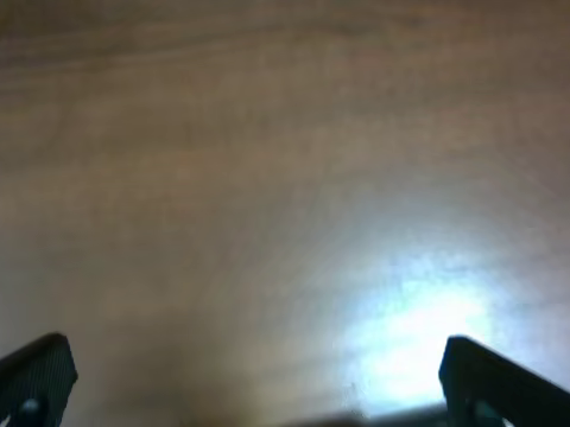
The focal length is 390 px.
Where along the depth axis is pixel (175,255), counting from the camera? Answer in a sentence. I'd estimate 29.0 centimetres.
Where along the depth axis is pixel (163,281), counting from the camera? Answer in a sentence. I'd estimate 29.0 centimetres.
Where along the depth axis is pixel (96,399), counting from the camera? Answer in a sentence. I'd estimate 29.2 centimetres.
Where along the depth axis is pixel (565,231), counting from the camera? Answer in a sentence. I'd estimate 33.8 centimetres.
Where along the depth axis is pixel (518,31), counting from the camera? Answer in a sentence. I'd estimate 31.3 centimetres.
